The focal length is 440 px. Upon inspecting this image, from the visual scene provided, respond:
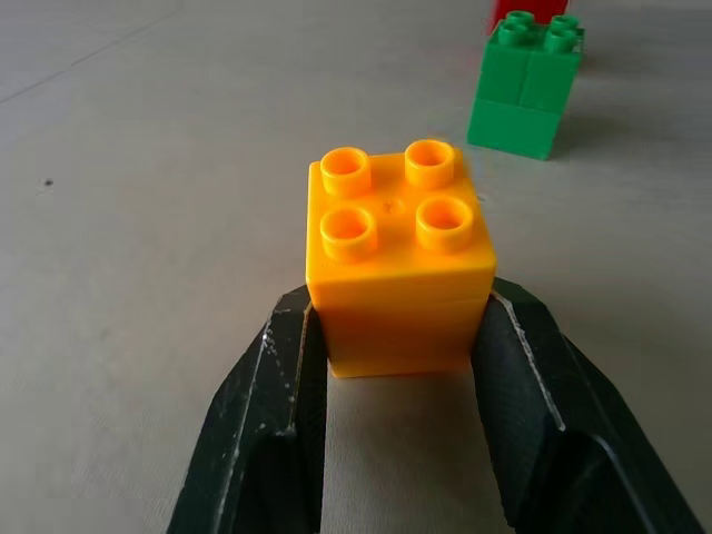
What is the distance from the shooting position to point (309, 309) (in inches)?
3.21

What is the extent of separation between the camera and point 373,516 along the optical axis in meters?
0.082

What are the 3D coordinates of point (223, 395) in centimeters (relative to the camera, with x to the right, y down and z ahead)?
(-2.0, 1.9, 6.6)

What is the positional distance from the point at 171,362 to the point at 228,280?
0.029 m

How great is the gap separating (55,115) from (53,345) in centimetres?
14.3

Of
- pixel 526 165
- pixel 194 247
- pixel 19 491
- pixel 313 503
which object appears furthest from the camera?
pixel 526 165

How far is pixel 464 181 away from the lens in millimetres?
85

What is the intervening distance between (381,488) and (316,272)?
0.045 metres

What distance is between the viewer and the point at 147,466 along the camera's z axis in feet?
0.307

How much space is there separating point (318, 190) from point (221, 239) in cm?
6.4

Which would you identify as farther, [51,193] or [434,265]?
[51,193]

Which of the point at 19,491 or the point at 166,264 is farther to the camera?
the point at 166,264

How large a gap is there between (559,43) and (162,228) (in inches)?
5.88

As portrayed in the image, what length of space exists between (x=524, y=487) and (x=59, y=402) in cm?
10.5

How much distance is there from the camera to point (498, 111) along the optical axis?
16.9 cm

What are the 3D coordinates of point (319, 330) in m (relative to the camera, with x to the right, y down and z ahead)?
(-0.007, 0.012, 0.087)

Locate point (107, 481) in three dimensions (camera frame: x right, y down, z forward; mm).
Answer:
(-53, 45, 92)

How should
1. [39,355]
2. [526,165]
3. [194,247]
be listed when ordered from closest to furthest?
[39,355] → [194,247] → [526,165]

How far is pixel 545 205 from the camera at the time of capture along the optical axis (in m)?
0.153

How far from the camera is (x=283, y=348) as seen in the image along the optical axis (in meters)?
0.070

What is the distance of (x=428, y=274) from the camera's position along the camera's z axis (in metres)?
0.074

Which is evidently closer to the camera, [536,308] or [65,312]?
[536,308]

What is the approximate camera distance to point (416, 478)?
8.5cm
